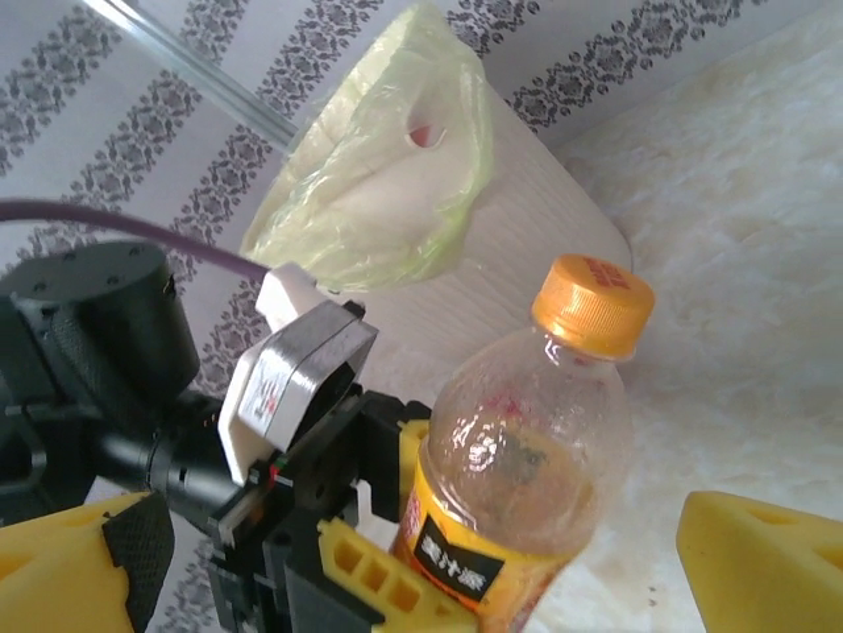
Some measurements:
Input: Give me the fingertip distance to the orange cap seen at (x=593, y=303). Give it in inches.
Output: roughly 2.8 inches
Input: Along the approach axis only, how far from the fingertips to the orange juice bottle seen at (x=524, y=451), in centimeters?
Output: roughly 5.2 centimeters
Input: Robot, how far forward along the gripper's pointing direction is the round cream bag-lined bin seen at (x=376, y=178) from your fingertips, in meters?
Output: roughly 0.284 meters
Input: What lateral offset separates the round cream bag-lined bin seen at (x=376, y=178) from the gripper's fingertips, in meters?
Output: left 0.030 meters
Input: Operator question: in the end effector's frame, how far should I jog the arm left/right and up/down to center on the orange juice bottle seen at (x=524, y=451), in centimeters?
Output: right 3.0 centimeters, down 2.8 centimeters
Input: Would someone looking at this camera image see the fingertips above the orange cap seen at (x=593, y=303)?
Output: no
